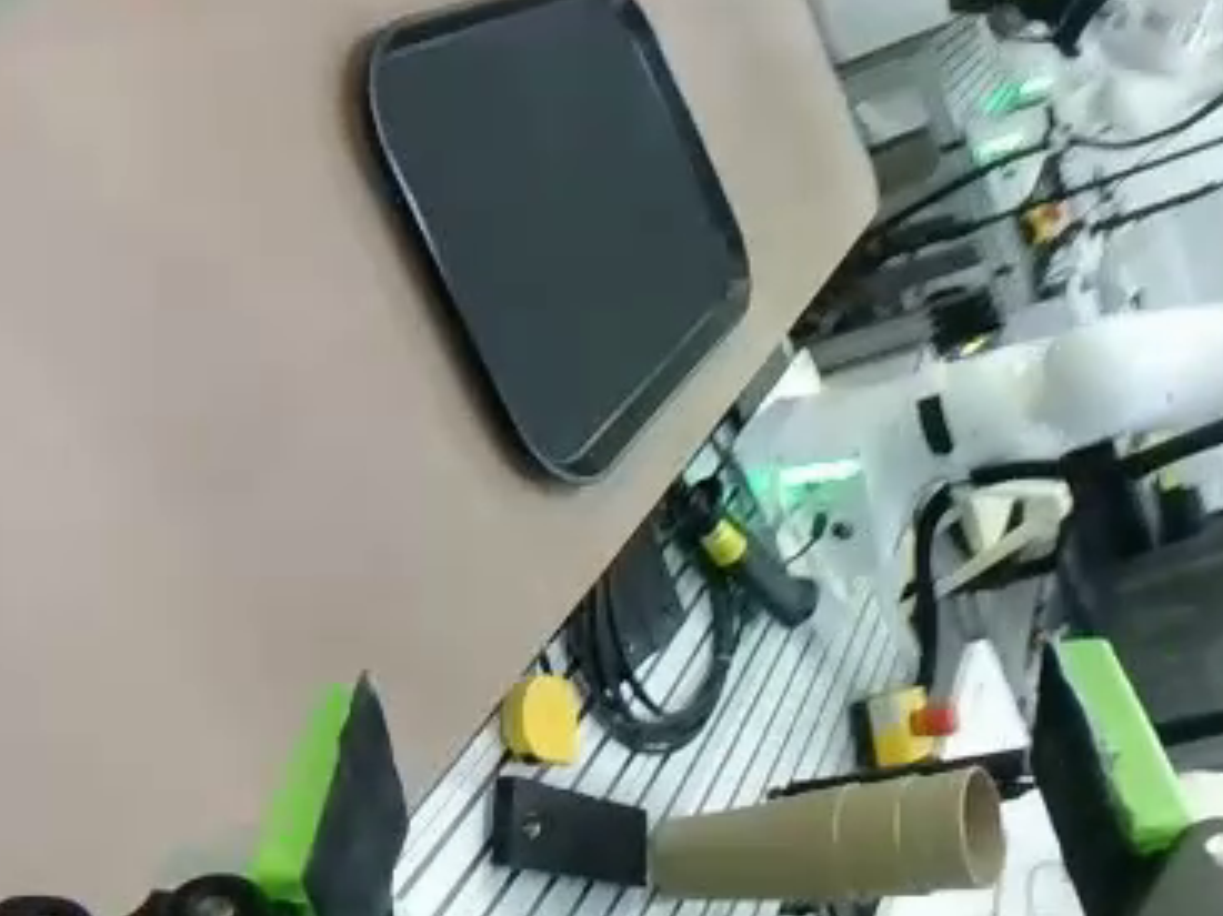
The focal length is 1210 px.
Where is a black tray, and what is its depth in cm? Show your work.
Location: (551, 174)
Edge pixels: (471, 4), (656, 407)
Apparent span = sqrt((656 - 471)^2 + (407 - 4)^2) = 443 px
Actual span: about 27.3 cm
Distance from the camera = focal length * actual span / apparent span = 1210 * 27.3 / 443 = 74.6 cm
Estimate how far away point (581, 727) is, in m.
0.81
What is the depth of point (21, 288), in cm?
37.4
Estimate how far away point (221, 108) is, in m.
0.49
